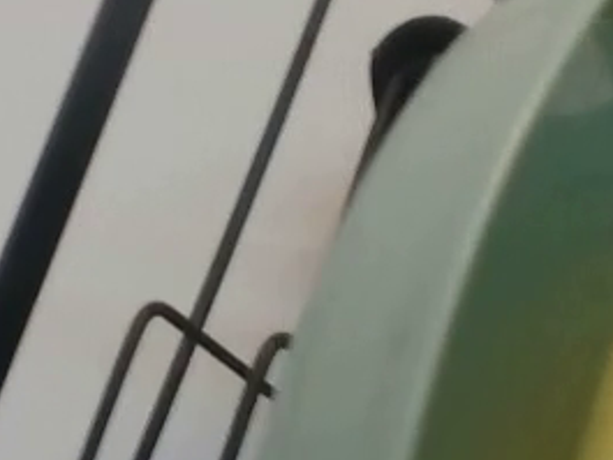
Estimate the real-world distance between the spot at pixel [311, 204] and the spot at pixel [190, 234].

About 1.6 inches, straight-line.

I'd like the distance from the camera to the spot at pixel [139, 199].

About 17.0 inches from the camera.

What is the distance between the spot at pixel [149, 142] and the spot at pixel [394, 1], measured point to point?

It comes to 3.4 inches.

